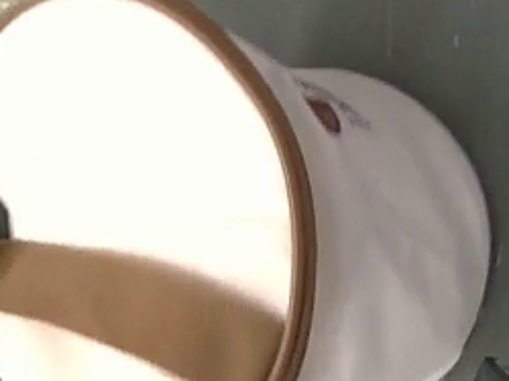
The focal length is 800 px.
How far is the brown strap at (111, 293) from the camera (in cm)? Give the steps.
Physical size ≈ 2.7 cm
Edges: (95, 339), (126, 255)
Apparent size = √((126 − 95)² + (339 − 255)²) = 90 px
Depth = focal length × physical size / apparent size = 800 × 2.7 / 90 = 24.0 cm
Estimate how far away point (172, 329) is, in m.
0.224
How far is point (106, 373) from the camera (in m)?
0.237
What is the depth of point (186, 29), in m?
0.212
